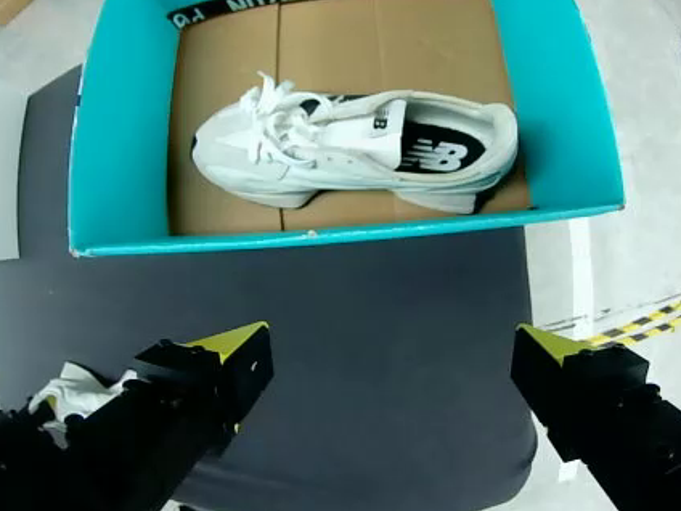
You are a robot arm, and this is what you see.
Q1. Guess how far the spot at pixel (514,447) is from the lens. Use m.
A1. I'd say 0.332m.

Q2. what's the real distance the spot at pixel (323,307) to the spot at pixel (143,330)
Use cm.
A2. Around 24.3cm.

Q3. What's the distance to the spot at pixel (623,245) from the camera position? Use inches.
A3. The spot at pixel (623,245) sits about 38.7in away.

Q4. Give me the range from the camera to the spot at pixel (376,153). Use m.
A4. It's roughly 0.222m from the lens.

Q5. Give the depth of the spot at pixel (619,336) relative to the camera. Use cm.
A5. The camera is 100.9cm from the spot at pixel (619,336).

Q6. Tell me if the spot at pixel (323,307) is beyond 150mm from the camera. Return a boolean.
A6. true

